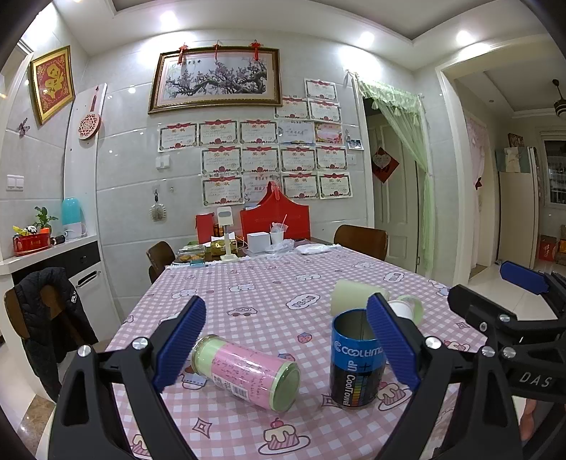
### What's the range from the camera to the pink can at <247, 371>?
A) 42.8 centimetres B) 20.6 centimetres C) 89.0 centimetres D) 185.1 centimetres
B)

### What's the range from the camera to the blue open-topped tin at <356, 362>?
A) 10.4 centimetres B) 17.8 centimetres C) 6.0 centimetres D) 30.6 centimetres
B)

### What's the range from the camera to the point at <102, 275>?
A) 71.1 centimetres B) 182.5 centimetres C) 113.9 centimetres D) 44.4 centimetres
C)

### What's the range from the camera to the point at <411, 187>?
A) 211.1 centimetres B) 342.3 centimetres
A)

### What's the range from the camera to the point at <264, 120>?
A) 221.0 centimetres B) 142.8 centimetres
B)

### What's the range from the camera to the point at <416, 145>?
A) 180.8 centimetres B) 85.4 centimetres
A)

